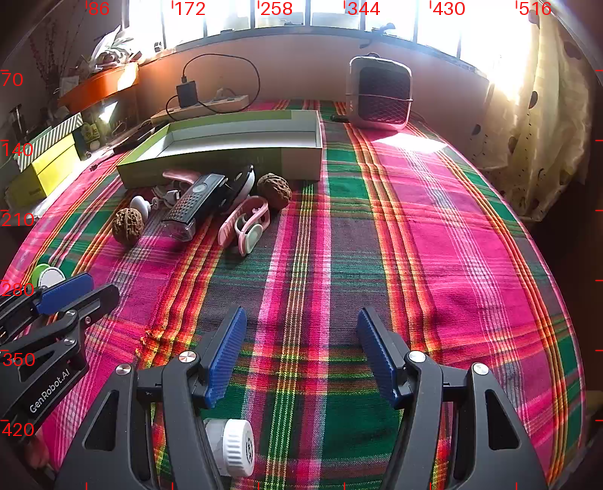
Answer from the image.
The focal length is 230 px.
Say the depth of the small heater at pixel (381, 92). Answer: Estimated at 294 mm.
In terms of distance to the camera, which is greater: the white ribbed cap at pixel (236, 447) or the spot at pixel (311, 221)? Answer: The spot at pixel (311, 221) is more distant.
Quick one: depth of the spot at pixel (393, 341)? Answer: 83 mm, roughly.
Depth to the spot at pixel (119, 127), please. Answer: 449 mm.
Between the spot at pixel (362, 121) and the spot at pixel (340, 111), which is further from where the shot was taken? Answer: The spot at pixel (340, 111) is further away.
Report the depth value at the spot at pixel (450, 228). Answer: It's 178 mm away.
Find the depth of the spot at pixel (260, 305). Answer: 131 mm from the camera.
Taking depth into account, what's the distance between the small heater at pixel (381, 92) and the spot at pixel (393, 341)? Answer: Somewhere around 375 mm.
